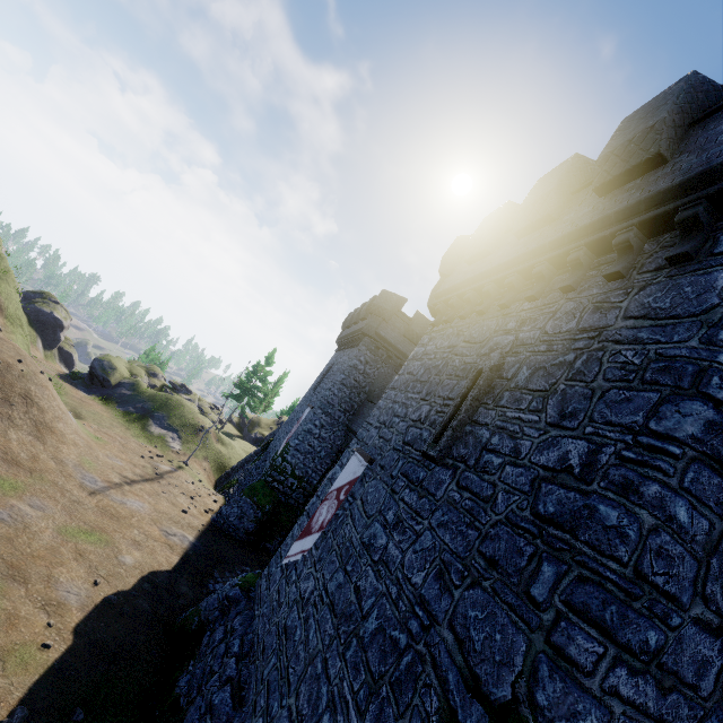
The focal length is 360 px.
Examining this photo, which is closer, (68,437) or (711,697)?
(711,697)

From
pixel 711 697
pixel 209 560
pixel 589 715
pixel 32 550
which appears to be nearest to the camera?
pixel 589 715

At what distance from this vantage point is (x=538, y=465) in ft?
16.5

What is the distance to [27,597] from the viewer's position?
9680mm

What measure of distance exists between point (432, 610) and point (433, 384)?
5.66 metres

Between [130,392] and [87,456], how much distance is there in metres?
16.5

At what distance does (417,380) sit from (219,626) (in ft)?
30.3

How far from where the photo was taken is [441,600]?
16.3 feet

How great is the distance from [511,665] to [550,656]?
0.43 metres

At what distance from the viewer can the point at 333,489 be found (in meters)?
10.9

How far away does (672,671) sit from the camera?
3596 mm

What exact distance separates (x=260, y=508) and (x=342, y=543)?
1411 cm

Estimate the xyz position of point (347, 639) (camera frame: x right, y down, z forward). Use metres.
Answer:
(-0.24, 4.72, 6.12)

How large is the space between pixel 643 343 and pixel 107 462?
23.6 meters

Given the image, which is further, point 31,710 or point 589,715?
point 31,710

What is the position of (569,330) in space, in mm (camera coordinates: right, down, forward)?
(3655, -545, 6340)

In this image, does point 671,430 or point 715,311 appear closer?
point 671,430

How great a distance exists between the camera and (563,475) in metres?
4.61

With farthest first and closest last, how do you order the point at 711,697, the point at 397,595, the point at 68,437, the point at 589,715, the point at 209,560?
the point at 68,437, the point at 209,560, the point at 397,595, the point at 711,697, the point at 589,715

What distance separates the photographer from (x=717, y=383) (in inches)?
155

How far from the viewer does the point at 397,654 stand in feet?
16.5

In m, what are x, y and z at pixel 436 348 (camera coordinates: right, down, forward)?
(2.36, -0.41, 11.37)

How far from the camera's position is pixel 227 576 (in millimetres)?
16297
